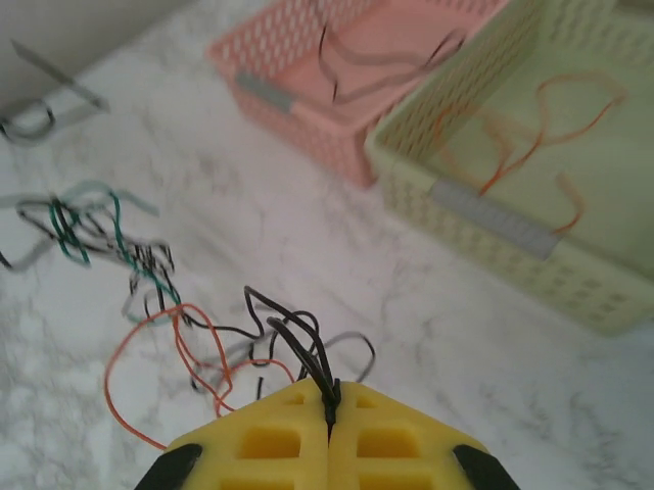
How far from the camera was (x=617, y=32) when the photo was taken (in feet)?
1.224

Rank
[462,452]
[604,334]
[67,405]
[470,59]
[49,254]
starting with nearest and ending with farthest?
[462,452]
[604,334]
[67,405]
[470,59]
[49,254]

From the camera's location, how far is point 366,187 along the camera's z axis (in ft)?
1.207

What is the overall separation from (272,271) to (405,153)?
0.149 meters

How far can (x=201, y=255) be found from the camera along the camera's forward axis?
36.4 centimetres

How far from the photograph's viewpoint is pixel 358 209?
362mm

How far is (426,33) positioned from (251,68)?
214mm

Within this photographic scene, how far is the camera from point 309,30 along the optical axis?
0.462 metres

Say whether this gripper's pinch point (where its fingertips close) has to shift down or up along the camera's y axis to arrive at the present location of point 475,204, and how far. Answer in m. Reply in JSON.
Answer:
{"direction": "up", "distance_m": 0.062}

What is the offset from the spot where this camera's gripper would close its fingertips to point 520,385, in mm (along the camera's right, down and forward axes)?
(127, 55, 170)

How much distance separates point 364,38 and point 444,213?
314mm

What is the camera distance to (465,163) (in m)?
0.364

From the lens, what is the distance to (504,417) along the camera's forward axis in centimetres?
25.5

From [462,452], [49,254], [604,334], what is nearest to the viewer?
[462,452]

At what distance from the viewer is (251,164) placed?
0.415m

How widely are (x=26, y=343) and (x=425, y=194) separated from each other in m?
0.354

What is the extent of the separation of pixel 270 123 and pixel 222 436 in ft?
1.233

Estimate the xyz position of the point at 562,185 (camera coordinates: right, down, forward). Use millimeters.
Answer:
(197, -53, 335)

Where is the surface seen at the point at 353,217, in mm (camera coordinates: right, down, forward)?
(23, -27, 358)

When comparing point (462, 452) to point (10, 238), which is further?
point (10, 238)

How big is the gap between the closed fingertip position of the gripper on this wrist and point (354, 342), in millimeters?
208

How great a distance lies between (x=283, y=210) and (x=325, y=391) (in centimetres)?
30.3

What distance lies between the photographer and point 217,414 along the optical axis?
28.6 cm

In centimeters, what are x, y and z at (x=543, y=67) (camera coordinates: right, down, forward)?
(22.3, -18.7, 41.3)

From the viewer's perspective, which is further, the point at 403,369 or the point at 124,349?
the point at 124,349

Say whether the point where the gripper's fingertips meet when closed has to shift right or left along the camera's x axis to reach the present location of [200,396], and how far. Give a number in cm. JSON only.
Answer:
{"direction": "left", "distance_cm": 9.3}

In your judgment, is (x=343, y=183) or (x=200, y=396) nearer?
(x=200, y=396)
